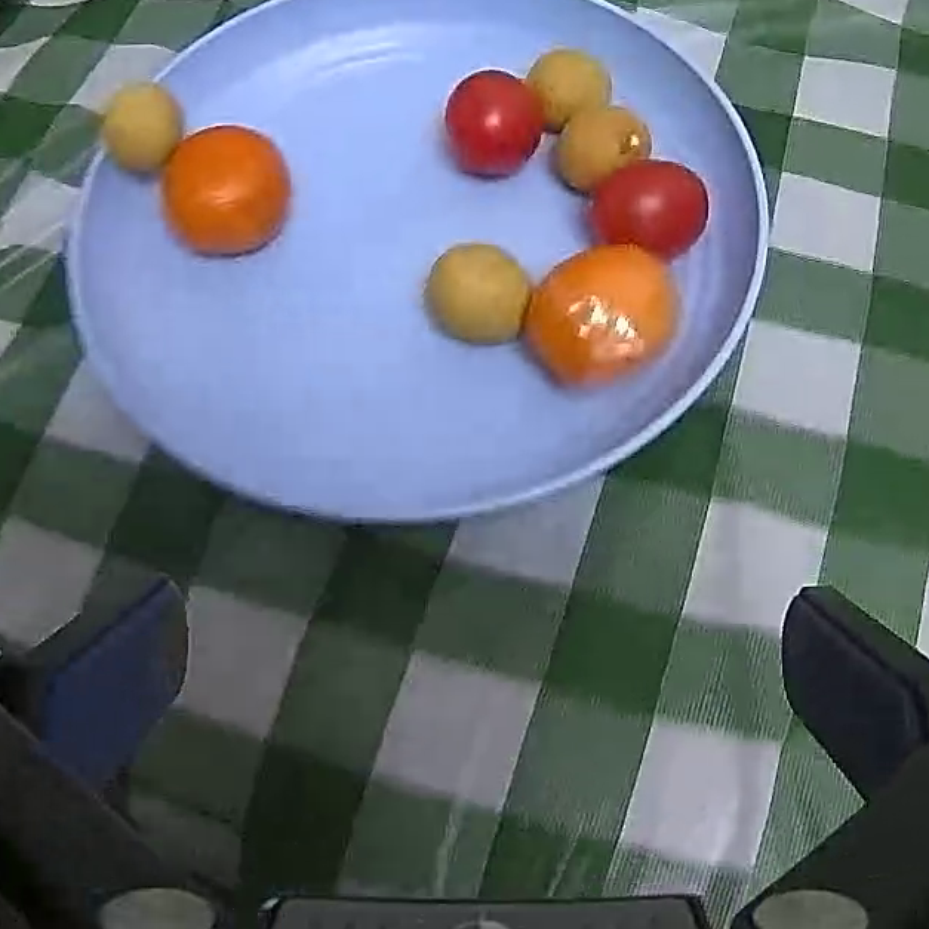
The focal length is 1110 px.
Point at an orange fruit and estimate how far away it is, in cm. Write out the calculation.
Pixel: (227, 182)
Edge pixels: (225, 125), (225, 255)
Size in pixels = 255 - 125 = 130 px
Physical size ≈ 3.8 cm
Depth = focal length × physical size / size in pixels = 1110 × 3.8 / 130 = 32.4 cm
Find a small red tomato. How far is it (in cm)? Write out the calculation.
Pixel: (655, 203)
Edge pixels: (595, 190), (705, 220)
Size in pixels = √((705 - 595)² + (220 - 190)²) = 114 px
Physical size ≈ 3.2 cm
Depth = focal length × physical size / size in pixels = 1110 × 3.2 / 114 = 31.2 cm
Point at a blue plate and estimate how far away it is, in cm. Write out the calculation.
Pixel: (301, 377)
Edge pixels: (70, 283), (767, 206)
Size in pixels = √((767 - 70)² + (283 - 206)²) = 701 px
Physical size ≈ 19.7 cm
Depth = focal length × physical size / size in pixels = 1110 × 19.7 / 701 = 31.2 cm
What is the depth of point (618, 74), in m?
0.344
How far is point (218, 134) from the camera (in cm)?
31.4
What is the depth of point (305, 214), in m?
0.331
